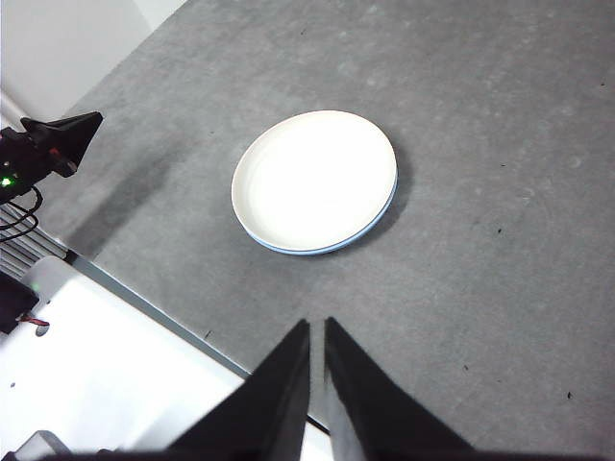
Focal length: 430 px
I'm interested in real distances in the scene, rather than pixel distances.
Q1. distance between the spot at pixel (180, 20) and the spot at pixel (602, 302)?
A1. Somewhere around 85.2 cm.

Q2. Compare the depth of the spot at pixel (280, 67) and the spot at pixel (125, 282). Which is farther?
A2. My answer is the spot at pixel (280, 67).

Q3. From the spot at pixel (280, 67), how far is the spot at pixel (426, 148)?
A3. Best guess: 29.9 cm.

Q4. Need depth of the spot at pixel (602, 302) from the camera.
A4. That's 38.7 cm.

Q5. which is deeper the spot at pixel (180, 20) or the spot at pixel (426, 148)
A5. Probably the spot at pixel (180, 20).

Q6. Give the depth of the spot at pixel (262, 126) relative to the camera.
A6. About 63.3 cm from the camera.

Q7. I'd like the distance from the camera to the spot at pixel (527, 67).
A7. The spot at pixel (527, 67) sits about 56.0 cm away.

